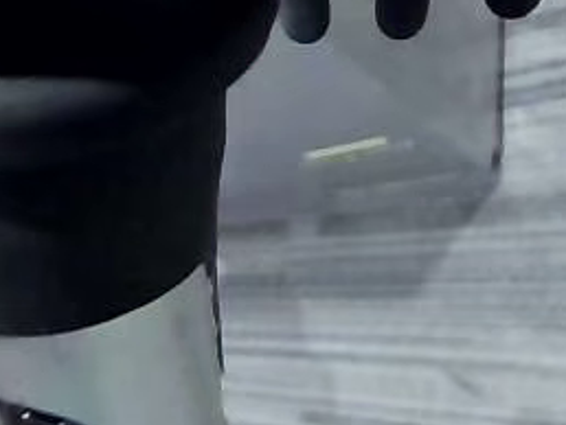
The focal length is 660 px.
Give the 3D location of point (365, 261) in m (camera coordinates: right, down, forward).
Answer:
(0.098, 0.058, 0.783)

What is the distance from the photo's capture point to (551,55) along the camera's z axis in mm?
688

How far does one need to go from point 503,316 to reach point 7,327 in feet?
2.10

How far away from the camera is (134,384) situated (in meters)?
0.07

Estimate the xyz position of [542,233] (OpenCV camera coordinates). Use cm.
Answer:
(25.9, 2.1, 64.4)

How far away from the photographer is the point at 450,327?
2.249ft

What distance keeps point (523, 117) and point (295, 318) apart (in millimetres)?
366

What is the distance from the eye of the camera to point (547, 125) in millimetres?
670

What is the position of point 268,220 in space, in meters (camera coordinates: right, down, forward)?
(-0.019, 0.010, 0.911)

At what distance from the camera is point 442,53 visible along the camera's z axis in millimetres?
658

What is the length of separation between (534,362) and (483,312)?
71 millimetres

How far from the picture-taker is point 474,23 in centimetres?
72.5

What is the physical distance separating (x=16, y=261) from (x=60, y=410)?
18 mm

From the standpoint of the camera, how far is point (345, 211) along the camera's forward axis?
32.47 inches

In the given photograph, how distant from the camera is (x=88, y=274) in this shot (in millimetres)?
64

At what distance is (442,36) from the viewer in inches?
26.12
